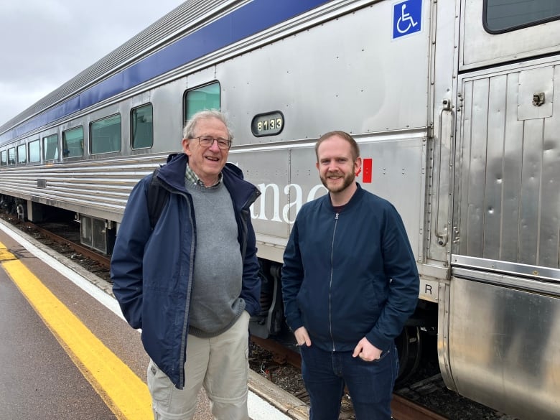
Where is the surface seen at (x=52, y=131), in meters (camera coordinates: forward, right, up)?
(8.88, -4.48, 1.54)

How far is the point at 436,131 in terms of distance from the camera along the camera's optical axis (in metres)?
2.14

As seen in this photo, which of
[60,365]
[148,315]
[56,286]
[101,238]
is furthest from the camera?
[101,238]

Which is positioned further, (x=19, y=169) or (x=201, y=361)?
(x=19, y=169)

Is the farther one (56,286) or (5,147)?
(5,147)

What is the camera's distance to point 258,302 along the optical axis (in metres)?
2.21

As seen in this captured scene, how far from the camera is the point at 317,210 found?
189 centimetres

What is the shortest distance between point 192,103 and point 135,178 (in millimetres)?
1448

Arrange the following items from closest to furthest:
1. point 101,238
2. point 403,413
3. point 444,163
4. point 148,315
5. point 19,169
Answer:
point 148,315 < point 444,163 < point 403,413 < point 101,238 < point 19,169

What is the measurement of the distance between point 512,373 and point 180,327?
4.61 feet

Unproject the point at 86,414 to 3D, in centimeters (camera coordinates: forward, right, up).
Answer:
(278, -119, -126)

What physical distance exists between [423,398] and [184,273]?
2.20 metres

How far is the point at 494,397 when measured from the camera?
2.01 meters

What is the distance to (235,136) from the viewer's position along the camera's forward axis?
11.5ft

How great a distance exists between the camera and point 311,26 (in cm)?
282

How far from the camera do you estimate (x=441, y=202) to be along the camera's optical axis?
2123 mm

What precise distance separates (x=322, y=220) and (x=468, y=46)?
105 cm

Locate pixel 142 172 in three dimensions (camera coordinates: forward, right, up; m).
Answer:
(4.85, -1.48, 0.40)

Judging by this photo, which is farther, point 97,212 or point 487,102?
point 97,212

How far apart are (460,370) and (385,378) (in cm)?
54

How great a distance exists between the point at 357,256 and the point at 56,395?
2.43 m

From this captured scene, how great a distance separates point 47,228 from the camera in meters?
12.3

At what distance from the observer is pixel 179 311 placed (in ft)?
5.77
